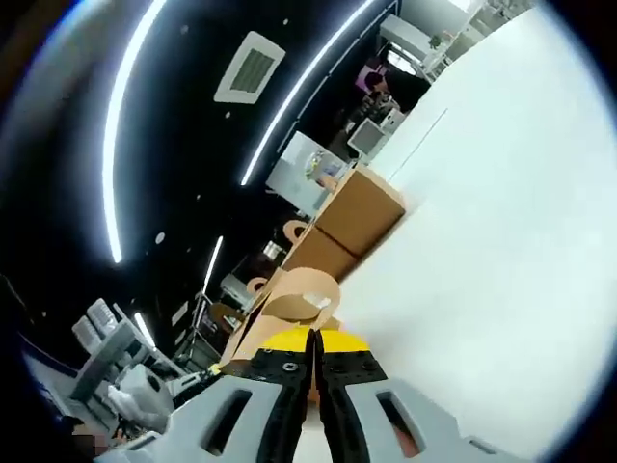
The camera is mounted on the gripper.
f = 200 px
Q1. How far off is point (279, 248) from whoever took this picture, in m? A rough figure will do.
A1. 5.1 m

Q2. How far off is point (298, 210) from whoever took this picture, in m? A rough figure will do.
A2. 5.4 m

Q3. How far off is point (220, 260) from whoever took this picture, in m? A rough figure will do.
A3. 4.9 m

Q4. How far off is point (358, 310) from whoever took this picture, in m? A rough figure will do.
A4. 0.2 m

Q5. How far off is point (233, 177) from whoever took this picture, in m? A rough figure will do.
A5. 3.6 m

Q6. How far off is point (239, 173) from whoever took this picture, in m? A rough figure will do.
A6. 3.7 m

